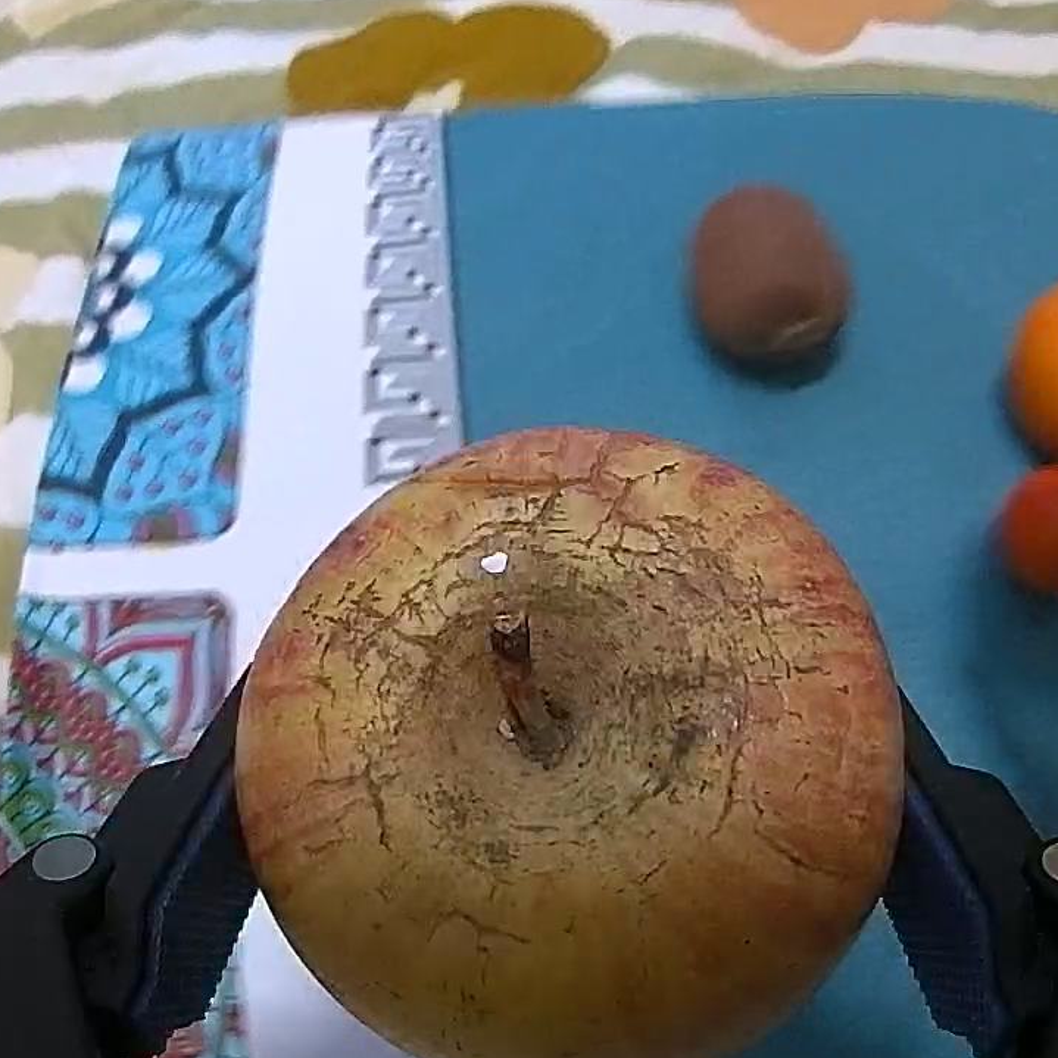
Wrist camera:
If I push the kiwi from its right side, will it move toward the centre or away from the centre of the photo?
=> Toward the centre.
Does the russet red apple sit sideways between the kiwi and the image's left edge?
=> Yes.
If a radar at the camera scanned the scene, which of the kiwi or the russet red apple would give the shorter echo delay?
=> The russet red apple.
